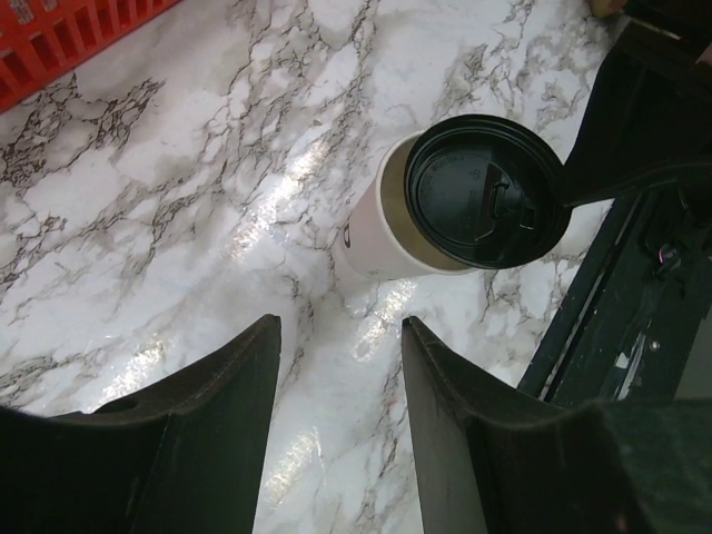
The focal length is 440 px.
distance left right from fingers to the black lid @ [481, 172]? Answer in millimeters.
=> Just about 72 mm right.
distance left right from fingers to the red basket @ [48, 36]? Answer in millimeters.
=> Just about 174 mm left.
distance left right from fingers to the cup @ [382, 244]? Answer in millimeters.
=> Just about 20 mm right.
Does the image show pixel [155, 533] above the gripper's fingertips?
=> No.
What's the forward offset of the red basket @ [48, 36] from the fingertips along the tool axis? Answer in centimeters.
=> Close to 18.4 cm.
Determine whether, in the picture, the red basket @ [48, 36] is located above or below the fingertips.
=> In the picture, the red basket @ [48, 36] is above the fingertips.
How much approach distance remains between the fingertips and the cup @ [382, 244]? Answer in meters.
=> Close to 0.095 m.
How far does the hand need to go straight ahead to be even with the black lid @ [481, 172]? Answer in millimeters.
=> Something like 109 mm.
